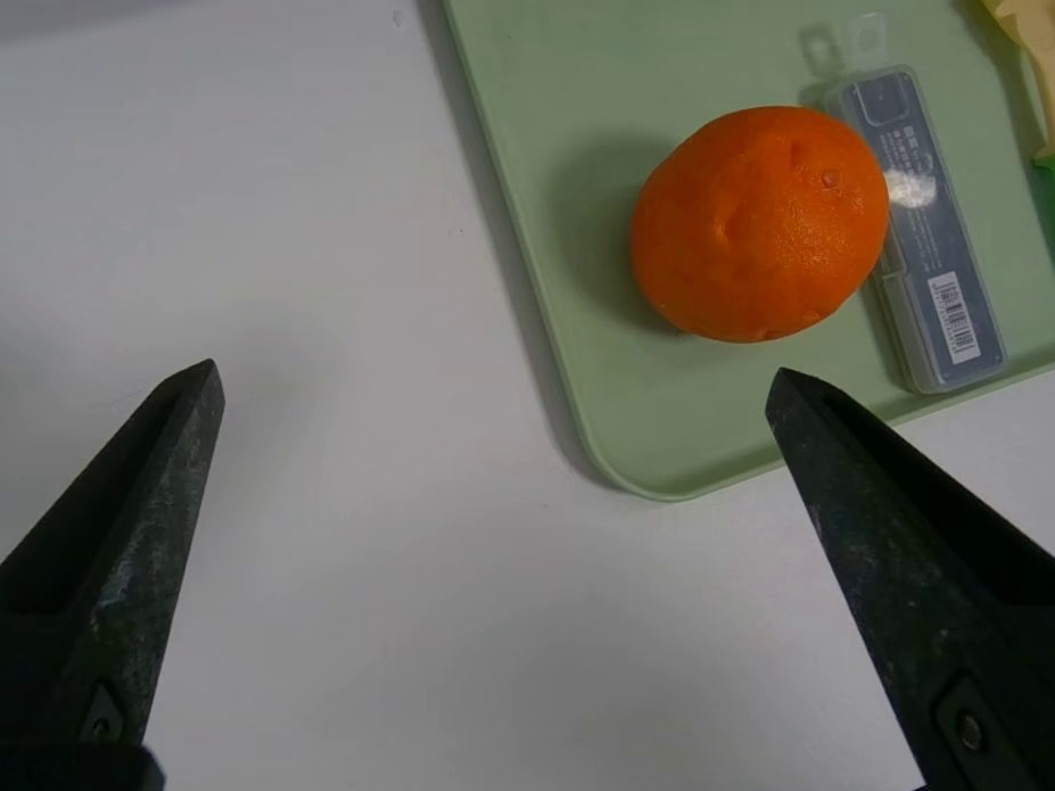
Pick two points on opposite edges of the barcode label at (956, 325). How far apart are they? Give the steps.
Physical size ≈ 3.3 cm
Endpoints: (941, 275), (967, 359)
Apparent size = √((967 − 941)² + (359 − 275)²) = 88 px
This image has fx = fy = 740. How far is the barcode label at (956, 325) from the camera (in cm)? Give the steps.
Distance = focal length × physical size / apparent size = 740 × 3.3 / 88 = 27.8 cm
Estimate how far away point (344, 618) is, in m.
0.255
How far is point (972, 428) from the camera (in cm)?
29.4
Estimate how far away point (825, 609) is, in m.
0.282
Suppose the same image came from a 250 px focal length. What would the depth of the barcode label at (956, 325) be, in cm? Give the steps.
Distance = focal length × physical size / apparent size = 250 × 3.3 / 88 = 9.4 cm
